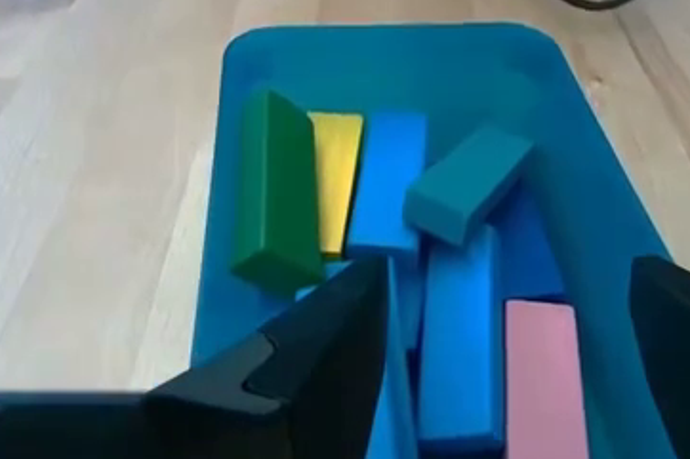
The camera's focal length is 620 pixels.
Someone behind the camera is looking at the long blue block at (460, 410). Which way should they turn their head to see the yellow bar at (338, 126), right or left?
left
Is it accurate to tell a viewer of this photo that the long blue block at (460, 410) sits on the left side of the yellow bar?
no
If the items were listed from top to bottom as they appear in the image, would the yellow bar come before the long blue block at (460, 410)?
yes
